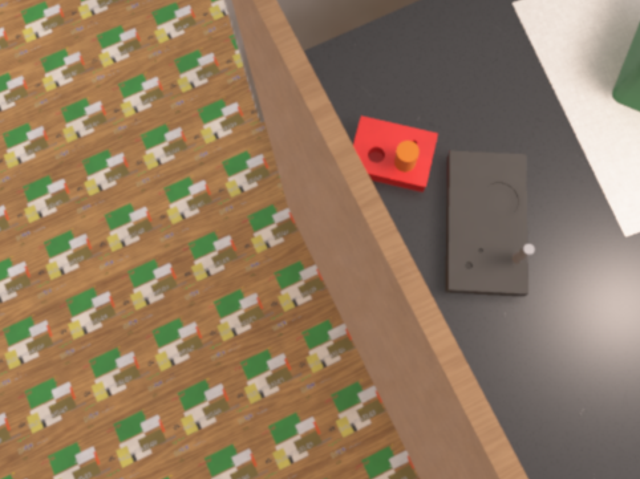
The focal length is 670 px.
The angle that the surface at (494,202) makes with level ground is 0 degrees.
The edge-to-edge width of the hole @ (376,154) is 1 inch.
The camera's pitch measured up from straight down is 13 degrees.
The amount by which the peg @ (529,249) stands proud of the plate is 2 inches.
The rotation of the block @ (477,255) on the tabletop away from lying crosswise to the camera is 87 degrees.
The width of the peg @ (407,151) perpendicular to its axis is 1 inch.
